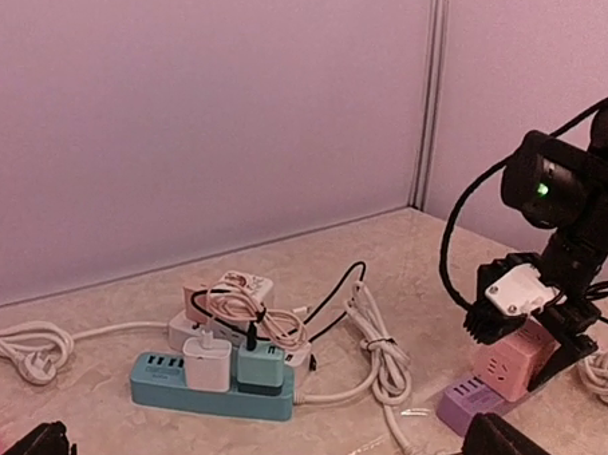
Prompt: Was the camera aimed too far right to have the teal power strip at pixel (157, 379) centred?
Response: yes

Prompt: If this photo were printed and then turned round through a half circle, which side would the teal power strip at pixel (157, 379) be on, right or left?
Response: right

